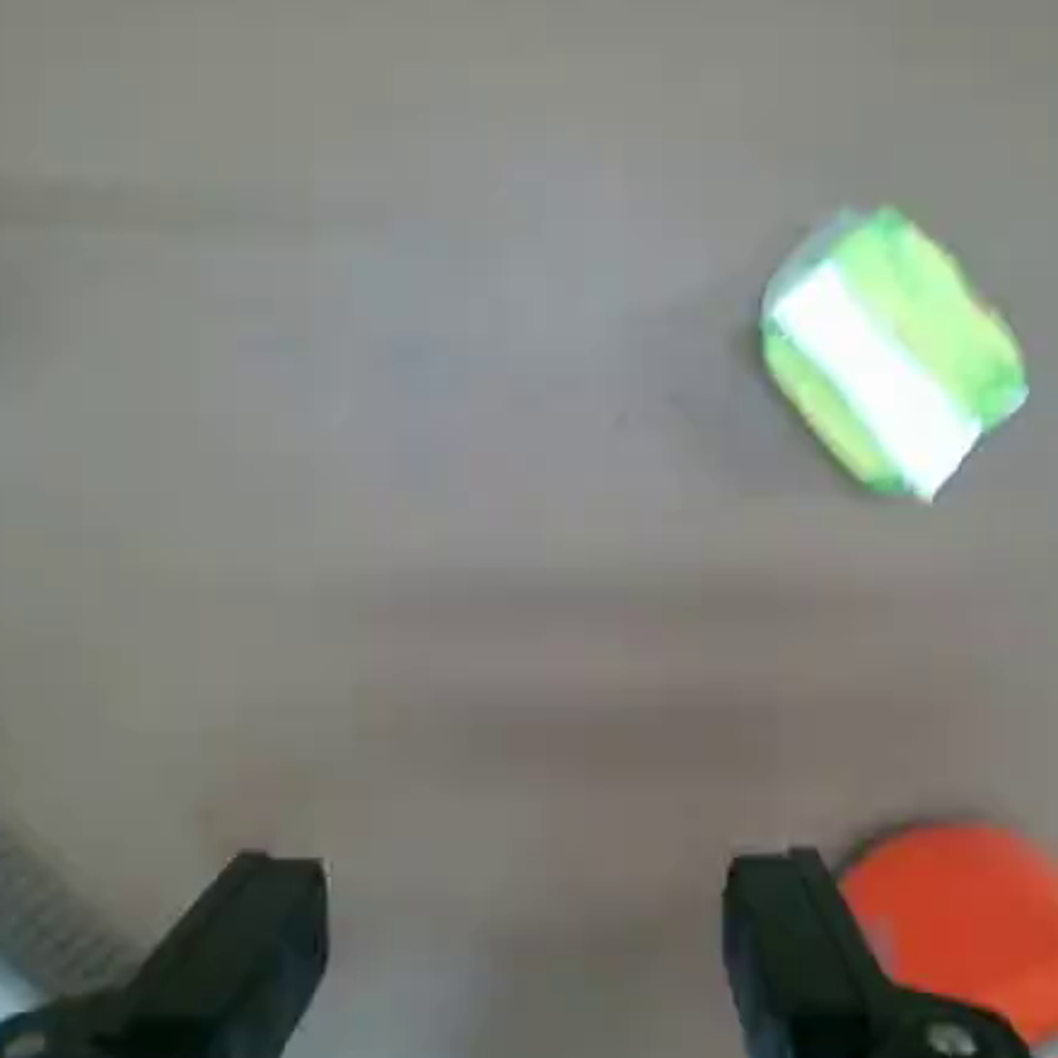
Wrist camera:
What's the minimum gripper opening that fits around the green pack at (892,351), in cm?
14.6 centimeters
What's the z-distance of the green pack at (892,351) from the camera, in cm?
50.5 centimeters
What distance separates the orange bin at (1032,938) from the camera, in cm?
46.1 centimeters
